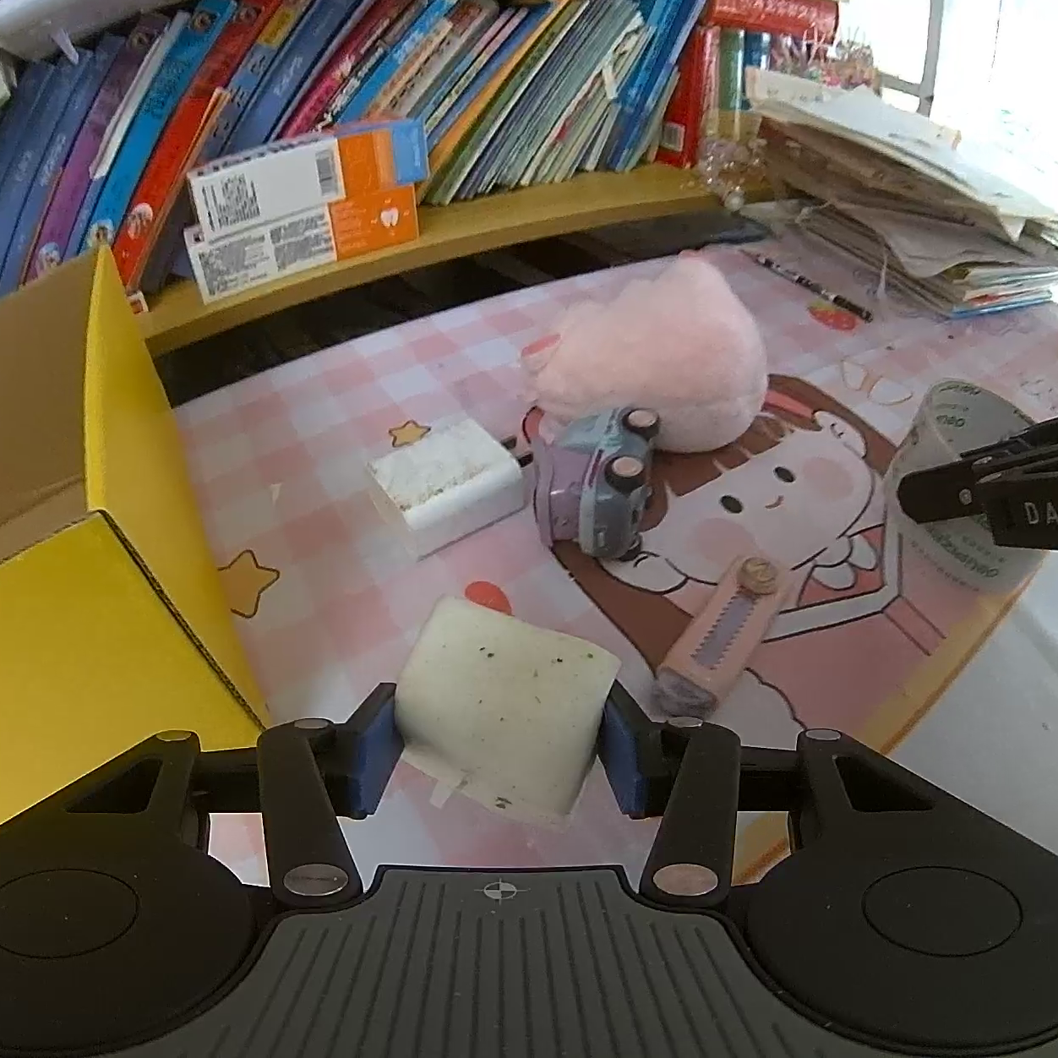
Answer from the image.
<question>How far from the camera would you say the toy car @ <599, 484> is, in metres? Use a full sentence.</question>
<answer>Measured from the camera, the toy car @ <599, 484> is 0.215 metres away.</answer>
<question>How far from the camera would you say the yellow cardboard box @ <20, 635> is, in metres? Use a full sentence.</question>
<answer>Measured from the camera, the yellow cardboard box @ <20, 635> is 0.105 metres away.</answer>
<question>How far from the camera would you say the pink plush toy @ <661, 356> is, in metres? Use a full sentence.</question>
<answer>Measured from the camera, the pink plush toy @ <661, 356> is 0.237 metres away.</answer>
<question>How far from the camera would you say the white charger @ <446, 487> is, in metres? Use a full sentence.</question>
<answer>Measured from the camera, the white charger @ <446, 487> is 0.235 metres away.</answer>
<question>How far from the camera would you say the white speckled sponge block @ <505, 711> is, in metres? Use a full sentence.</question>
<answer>Measured from the camera, the white speckled sponge block @ <505, 711> is 0.137 metres away.</answer>
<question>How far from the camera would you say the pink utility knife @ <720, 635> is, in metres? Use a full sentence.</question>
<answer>Measured from the camera, the pink utility knife @ <720, 635> is 0.199 metres away.</answer>
